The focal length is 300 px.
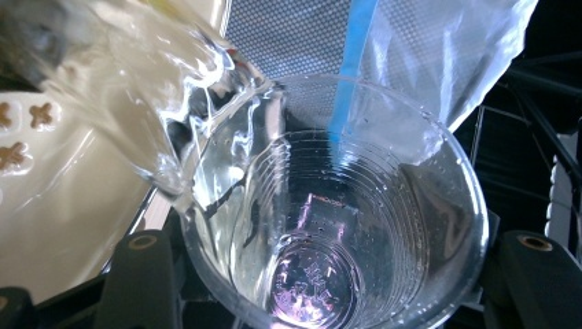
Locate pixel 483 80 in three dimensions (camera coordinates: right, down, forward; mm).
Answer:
(128, -56, 197)

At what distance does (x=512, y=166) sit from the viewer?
3.742ft

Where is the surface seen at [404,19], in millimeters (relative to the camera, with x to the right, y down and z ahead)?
(73, -93, 190)

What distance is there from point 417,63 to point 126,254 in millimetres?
200

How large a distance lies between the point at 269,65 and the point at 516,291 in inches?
9.20

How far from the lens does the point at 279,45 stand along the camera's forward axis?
0.242 metres

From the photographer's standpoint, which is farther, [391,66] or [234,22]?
[234,22]

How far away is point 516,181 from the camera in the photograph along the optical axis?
112.8 cm

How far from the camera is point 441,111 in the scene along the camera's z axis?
211 mm

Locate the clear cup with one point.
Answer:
(336, 226)

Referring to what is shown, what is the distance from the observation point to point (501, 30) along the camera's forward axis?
0.610ft

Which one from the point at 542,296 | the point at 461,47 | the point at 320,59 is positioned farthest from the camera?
the point at 320,59

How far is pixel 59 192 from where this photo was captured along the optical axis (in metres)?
0.238

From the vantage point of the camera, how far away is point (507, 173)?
3.781ft

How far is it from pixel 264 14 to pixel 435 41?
127mm

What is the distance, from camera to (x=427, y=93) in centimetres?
20.7

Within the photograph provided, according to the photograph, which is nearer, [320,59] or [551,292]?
[551,292]

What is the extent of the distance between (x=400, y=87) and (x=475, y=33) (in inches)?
2.13
